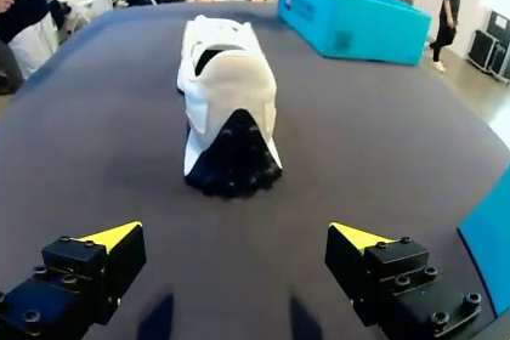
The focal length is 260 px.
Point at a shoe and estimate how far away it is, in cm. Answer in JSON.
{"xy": [226, 81], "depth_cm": 18.1}
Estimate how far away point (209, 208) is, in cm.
21.8
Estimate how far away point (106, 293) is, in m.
0.073
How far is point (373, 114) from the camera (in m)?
0.342
